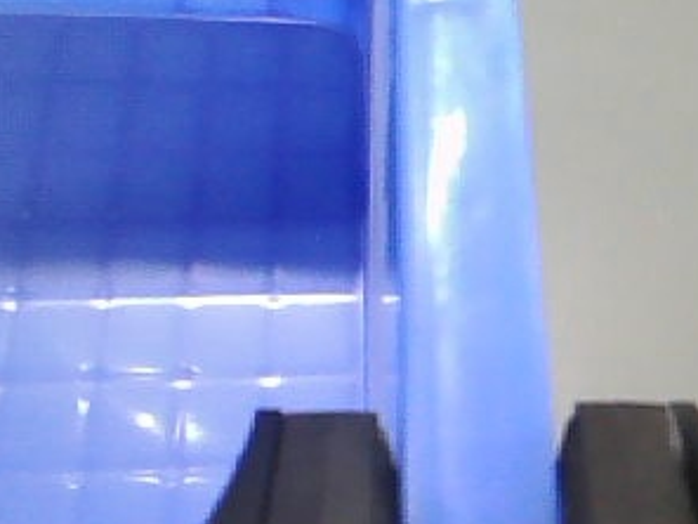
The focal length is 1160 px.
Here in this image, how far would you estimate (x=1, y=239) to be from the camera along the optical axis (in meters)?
0.312

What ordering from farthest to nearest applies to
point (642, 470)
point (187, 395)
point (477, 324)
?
point (187, 395), point (477, 324), point (642, 470)

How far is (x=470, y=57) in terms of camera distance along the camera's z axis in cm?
15.3

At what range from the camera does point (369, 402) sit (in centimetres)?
27.9

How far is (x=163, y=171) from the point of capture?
308 millimetres

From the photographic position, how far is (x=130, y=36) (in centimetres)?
30.8

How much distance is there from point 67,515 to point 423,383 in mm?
177

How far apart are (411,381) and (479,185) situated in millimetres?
31

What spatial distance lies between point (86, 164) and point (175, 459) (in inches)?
3.15

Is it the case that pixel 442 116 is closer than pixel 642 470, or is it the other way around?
pixel 642 470

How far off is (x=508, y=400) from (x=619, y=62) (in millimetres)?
1276

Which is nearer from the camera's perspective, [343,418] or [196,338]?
[343,418]

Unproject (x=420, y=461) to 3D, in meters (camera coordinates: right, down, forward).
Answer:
(0.007, 0.019, 0.113)

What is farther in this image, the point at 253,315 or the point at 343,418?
the point at 253,315

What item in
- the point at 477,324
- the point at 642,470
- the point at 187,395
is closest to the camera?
the point at 642,470

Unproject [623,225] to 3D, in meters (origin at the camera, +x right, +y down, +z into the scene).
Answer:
(0.294, -0.038, 1.233)

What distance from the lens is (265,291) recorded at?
30.6 cm

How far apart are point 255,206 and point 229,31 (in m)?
0.046

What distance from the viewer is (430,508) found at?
110mm

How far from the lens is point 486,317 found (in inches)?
5.16

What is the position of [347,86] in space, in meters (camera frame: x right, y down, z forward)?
(0.000, -0.046, 0.302)

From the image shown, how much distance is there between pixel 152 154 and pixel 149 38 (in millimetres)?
30

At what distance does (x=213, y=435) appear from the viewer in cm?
28.7
